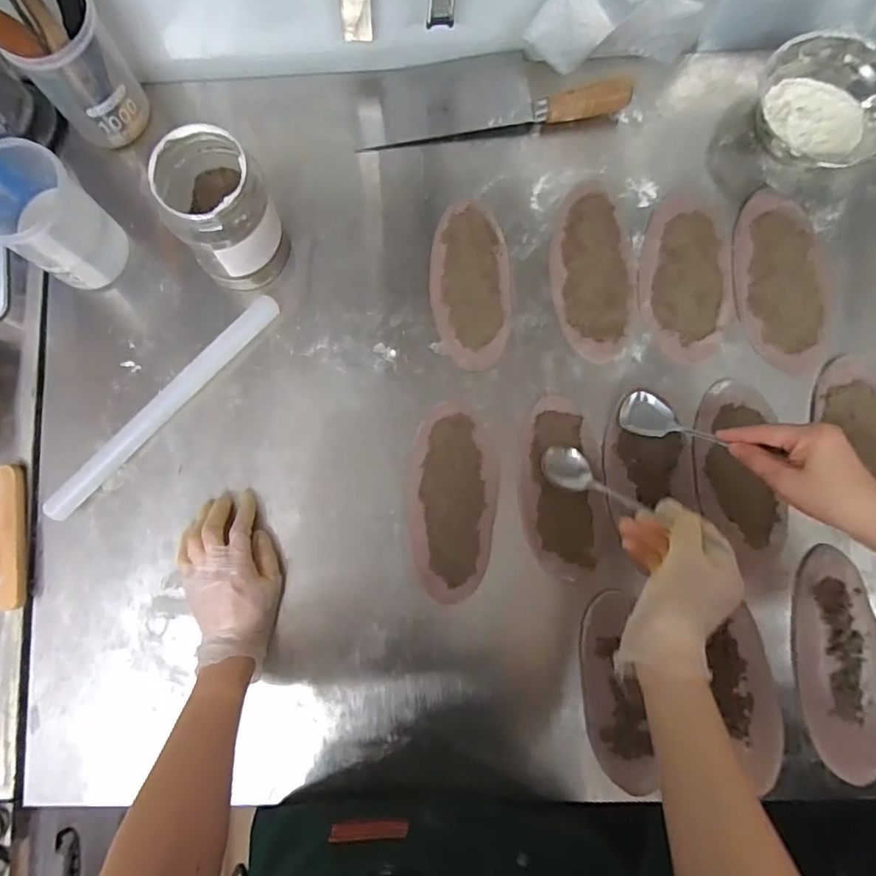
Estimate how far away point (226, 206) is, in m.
0.485
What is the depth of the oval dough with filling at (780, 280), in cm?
56.6
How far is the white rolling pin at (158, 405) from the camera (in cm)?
57.6
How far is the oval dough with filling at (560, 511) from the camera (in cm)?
55.4
